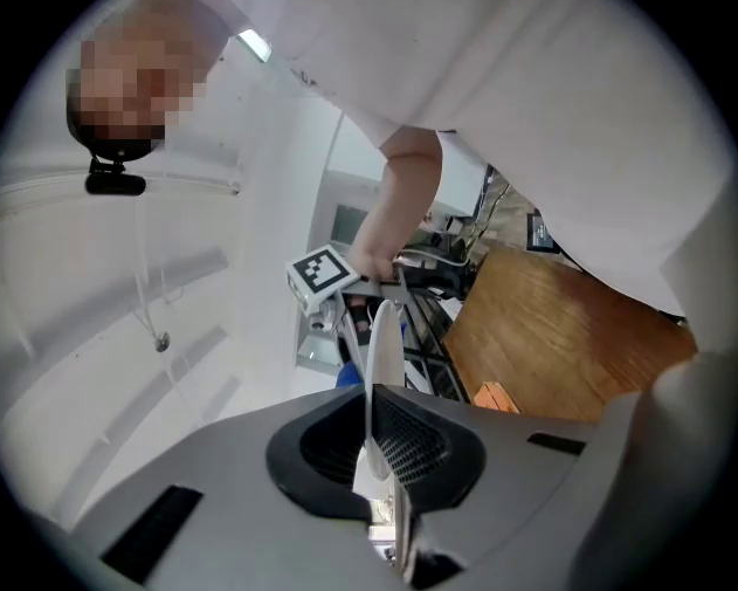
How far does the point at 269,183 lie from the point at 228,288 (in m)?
1.936

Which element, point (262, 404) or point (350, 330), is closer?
point (350, 330)

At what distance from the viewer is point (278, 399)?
3859mm

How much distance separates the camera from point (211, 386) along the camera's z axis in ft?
8.650

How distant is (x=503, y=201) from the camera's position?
1605mm

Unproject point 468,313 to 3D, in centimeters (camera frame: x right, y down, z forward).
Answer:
(50.5, 8.8, 83.1)

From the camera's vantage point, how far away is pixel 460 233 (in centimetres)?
233.1

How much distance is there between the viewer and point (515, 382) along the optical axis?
1.450 feet

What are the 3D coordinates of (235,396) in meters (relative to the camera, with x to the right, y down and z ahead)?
(-3.240, 2.436, 3.331)

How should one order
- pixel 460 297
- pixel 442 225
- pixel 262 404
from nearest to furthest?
1. pixel 460 297
2. pixel 442 225
3. pixel 262 404

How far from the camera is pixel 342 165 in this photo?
200.3cm

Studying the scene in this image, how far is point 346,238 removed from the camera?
4235mm

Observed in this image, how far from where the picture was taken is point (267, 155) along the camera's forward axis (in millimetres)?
1925

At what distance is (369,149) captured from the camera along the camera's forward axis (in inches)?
75.91

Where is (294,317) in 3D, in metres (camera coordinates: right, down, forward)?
(-1.302, 0.385, 2.928)

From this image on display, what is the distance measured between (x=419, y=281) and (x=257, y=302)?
2.708m

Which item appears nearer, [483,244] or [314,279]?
[314,279]

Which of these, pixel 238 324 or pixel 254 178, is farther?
pixel 238 324

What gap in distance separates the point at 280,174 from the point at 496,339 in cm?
294.4

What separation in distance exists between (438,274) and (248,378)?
4.656 metres

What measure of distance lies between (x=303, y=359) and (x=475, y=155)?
4816mm

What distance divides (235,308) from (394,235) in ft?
11.931

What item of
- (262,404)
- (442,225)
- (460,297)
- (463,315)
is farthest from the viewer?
(262,404)
